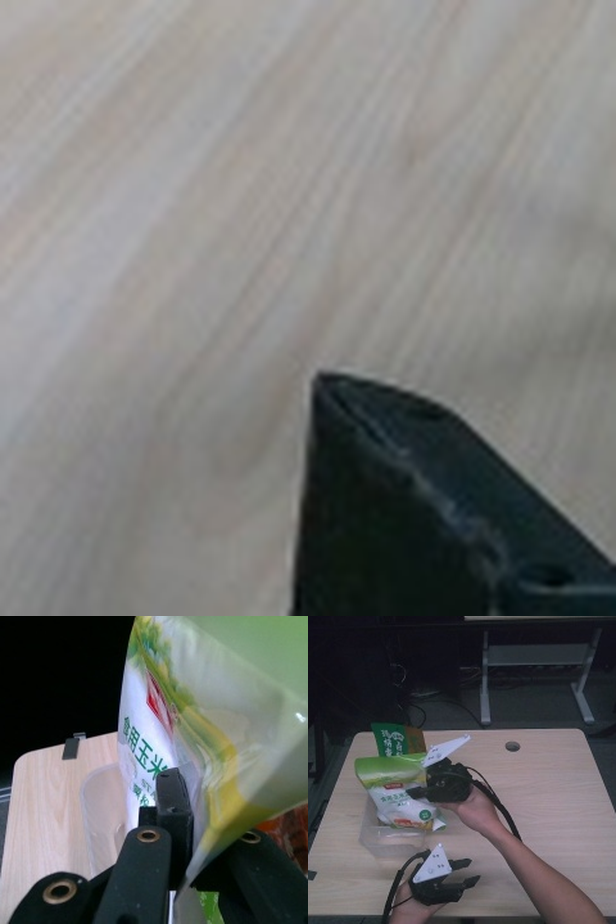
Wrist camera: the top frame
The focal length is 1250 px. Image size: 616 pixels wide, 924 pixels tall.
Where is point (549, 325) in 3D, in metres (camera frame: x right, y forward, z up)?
(0.044, 0.260, -0.004)

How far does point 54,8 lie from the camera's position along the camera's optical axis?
1.015 ft

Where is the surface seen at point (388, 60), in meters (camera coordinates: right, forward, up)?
(0.017, 0.321, 0.059)

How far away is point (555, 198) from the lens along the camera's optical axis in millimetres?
292

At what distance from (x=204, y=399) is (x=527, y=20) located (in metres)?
0.17

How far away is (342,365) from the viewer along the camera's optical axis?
239 mm

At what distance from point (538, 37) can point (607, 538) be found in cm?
16.0

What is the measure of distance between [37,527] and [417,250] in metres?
0.11

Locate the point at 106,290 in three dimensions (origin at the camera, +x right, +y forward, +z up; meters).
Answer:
(-0.039, 0.239, 0.003)

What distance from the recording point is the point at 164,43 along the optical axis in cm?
30.7

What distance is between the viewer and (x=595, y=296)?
271 millimetres

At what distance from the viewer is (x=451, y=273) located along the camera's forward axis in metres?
0.27

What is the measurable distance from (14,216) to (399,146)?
92mm

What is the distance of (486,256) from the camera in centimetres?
27.2

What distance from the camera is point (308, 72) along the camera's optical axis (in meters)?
0.31

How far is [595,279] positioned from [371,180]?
0.05 metres

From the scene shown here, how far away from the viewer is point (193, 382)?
0.23m
